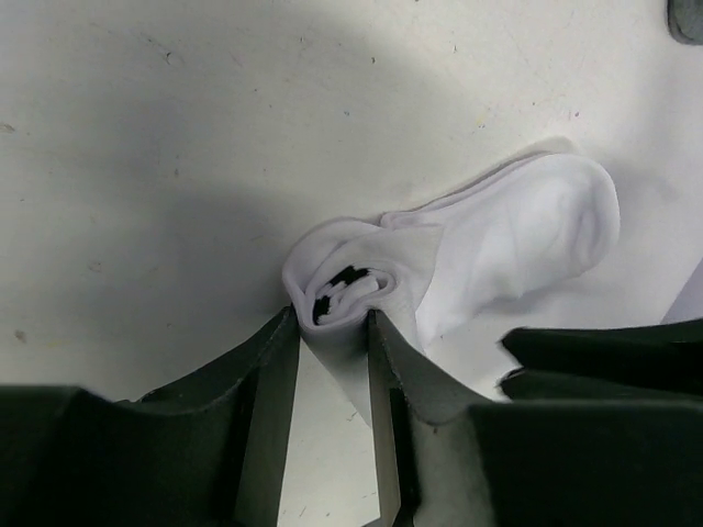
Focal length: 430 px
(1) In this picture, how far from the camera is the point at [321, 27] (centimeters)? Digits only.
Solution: 11.5
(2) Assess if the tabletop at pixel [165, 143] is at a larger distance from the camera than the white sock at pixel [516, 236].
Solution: No
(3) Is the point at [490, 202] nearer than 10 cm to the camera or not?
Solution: No
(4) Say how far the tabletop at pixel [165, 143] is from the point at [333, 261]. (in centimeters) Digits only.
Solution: 6.8
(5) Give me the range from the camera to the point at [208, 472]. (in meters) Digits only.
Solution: 0.056
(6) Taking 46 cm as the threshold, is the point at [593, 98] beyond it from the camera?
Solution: No
